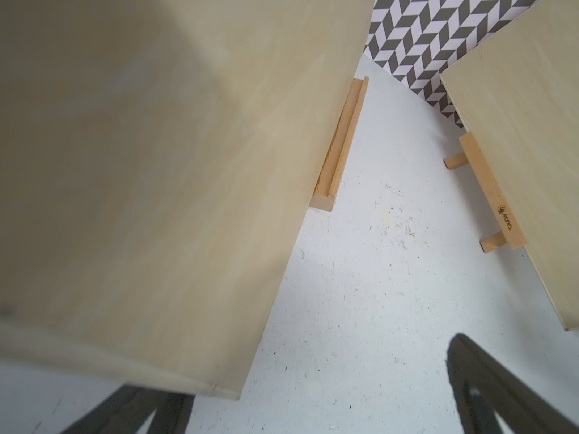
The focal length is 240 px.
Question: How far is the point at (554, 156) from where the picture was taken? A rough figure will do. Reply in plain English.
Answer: Along the camera's viewing axis, the point at (554, 156) is 33 cm out.

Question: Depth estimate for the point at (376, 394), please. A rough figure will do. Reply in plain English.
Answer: The point at (376, 394) has a depth from the camera of 22 cm.

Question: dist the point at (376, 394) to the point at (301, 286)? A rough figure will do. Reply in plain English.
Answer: The distance separating the point at (376, 394) and the point at (301, 286) is roughly 11 cm.

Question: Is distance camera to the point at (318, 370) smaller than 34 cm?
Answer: Yes.

